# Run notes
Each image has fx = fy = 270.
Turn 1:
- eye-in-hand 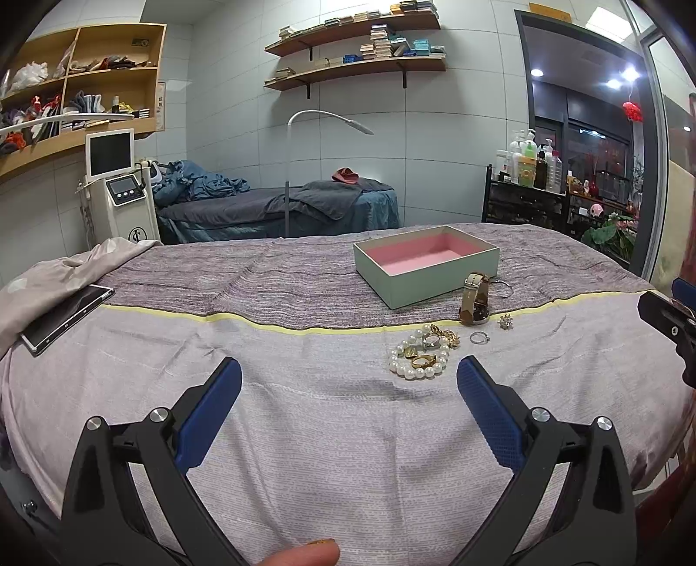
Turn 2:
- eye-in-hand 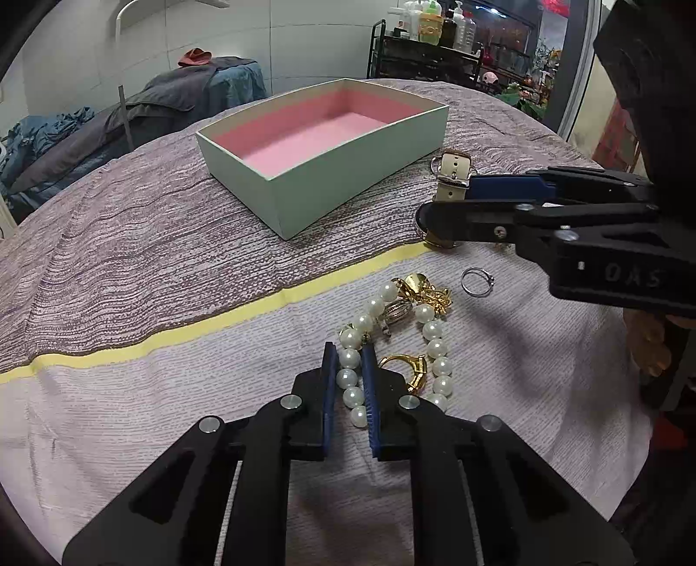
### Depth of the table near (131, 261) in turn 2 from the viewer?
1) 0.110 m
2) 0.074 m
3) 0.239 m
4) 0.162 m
4

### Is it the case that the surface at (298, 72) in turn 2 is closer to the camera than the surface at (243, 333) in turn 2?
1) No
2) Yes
1

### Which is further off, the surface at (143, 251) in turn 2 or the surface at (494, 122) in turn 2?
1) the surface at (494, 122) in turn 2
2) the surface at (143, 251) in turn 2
1

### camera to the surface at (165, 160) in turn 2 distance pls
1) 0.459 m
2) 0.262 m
2

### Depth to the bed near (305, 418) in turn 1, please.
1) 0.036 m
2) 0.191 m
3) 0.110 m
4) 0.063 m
2

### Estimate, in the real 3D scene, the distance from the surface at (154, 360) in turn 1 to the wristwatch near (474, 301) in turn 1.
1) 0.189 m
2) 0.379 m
2

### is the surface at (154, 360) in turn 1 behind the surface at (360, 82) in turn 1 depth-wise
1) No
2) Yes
1

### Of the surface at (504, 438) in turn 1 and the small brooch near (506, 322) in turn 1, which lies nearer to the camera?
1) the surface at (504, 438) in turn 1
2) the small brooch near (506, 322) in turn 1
1

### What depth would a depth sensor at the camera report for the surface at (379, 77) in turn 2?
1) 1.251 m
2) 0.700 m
2

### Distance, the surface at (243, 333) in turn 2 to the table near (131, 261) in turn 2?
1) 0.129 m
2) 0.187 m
1

